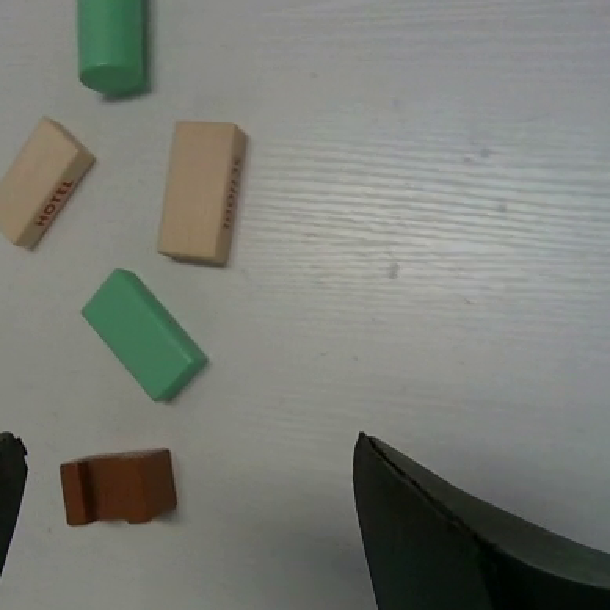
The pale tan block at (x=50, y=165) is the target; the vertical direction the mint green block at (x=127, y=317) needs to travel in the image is up.
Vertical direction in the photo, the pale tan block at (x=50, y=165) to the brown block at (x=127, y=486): down.
